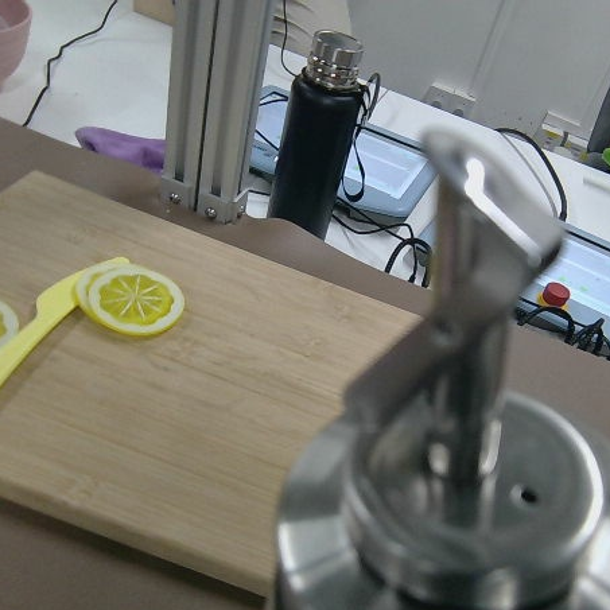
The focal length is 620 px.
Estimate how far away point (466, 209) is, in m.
0.126
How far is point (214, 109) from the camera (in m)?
0.465
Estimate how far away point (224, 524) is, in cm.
31.7
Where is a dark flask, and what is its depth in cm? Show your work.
Location: (325, 104)
Endpoints: (284, 122), (351, 141)
Size in the image = √((351 - 284)² + (141 - 122)²) = 70 px
True size ≈ 6.9 cm
Depth = focal length × true size / size in the image = 620 × 6.9 / 70 = 61.1 cm
